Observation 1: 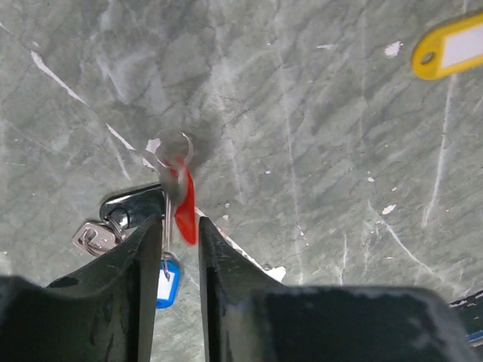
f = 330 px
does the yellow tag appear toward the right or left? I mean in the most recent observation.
right
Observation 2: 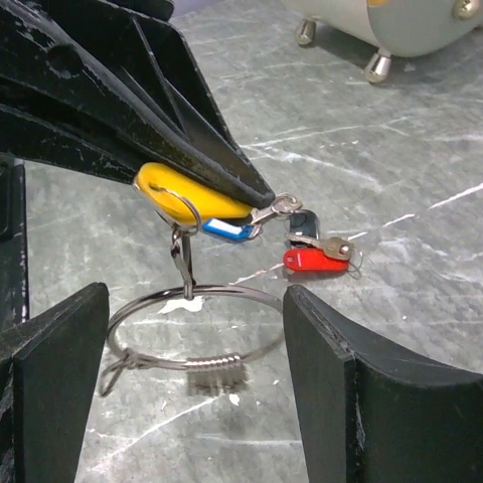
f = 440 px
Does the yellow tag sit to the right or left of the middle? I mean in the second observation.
left
